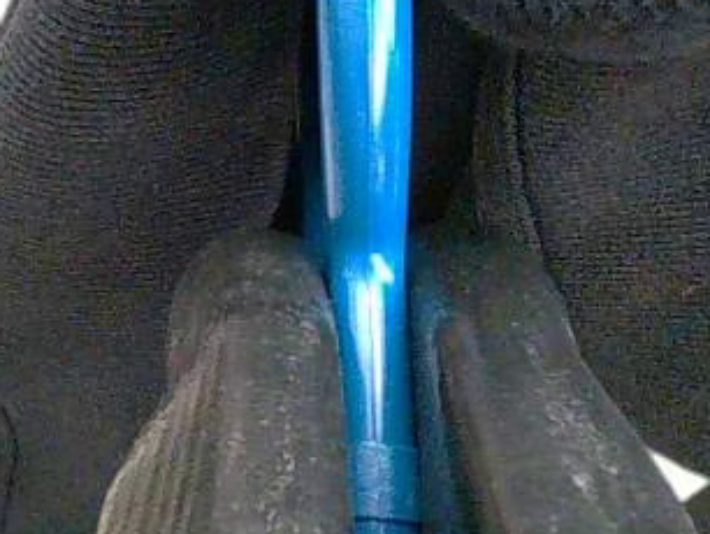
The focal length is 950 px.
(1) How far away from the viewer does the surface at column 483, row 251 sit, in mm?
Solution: It's about 88 mm away.
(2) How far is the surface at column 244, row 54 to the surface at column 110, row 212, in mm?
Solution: I'd say 29 mm.
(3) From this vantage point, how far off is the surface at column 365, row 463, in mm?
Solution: 75 mm from the camera.
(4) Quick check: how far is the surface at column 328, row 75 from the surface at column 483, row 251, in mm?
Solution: About 22 mm apart.
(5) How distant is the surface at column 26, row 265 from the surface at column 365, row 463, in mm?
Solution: Best guess: 77 mm.
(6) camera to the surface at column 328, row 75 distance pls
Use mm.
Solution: 84 mm from the camera.
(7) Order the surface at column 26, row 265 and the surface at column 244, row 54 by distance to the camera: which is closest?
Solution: Going with the surface at column 244, row 54.
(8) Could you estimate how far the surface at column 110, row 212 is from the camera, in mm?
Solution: 123 mm or so.
